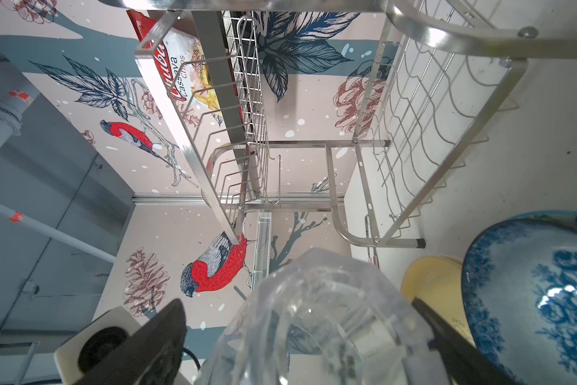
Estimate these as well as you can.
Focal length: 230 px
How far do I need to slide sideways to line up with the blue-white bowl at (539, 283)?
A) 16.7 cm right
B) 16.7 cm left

A

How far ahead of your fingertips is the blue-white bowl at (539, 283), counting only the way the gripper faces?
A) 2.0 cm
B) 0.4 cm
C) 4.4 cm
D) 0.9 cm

C

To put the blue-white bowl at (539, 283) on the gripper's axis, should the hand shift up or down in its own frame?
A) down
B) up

A

